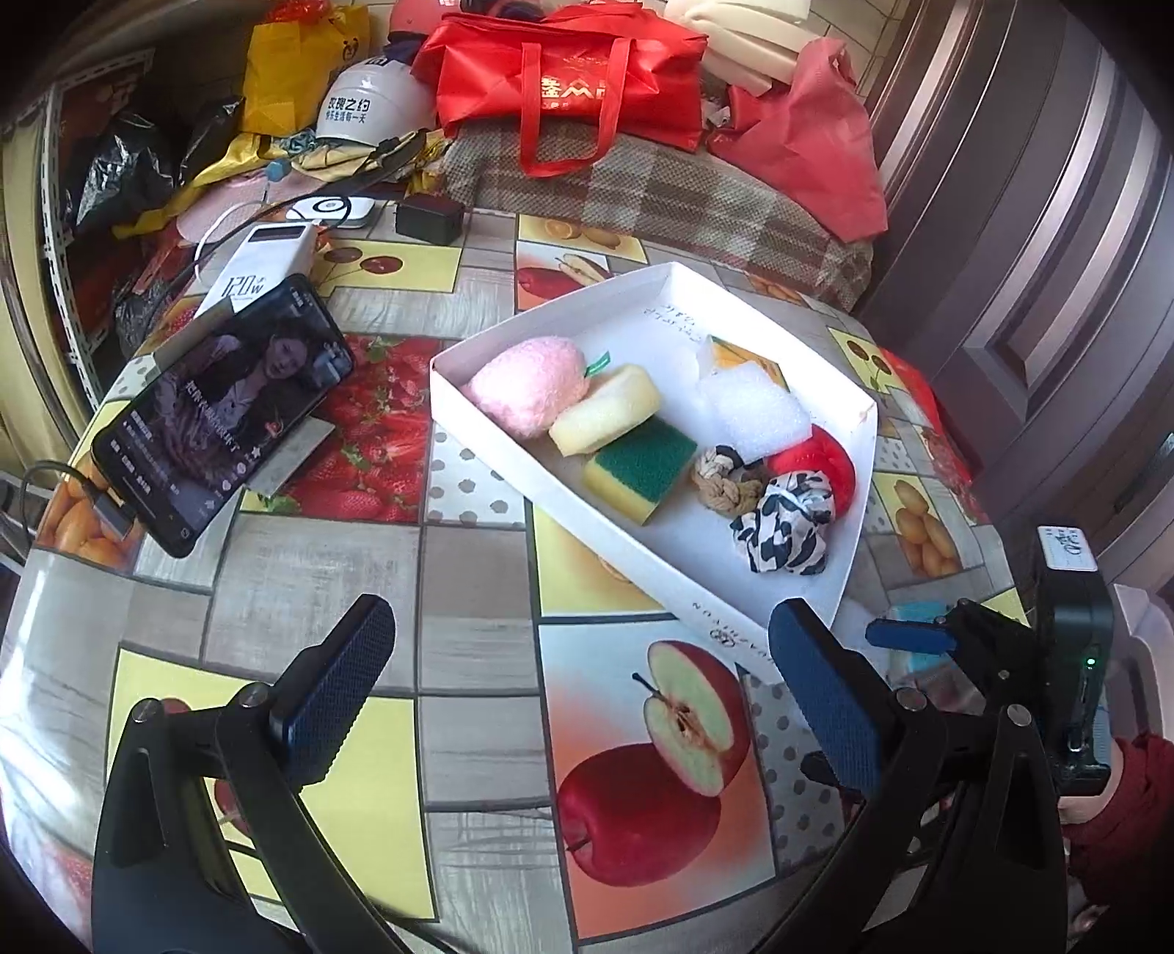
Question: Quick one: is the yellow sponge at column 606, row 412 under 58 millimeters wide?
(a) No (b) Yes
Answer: (b)

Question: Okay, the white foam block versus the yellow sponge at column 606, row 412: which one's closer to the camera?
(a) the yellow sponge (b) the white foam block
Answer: (a)

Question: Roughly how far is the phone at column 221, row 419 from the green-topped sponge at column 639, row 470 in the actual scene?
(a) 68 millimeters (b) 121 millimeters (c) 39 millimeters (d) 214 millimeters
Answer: (d)

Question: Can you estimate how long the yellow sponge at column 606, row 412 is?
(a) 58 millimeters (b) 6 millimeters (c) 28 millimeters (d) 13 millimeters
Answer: (a)

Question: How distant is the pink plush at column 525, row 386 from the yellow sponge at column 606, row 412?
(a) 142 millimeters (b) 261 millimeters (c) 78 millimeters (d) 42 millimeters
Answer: (d)

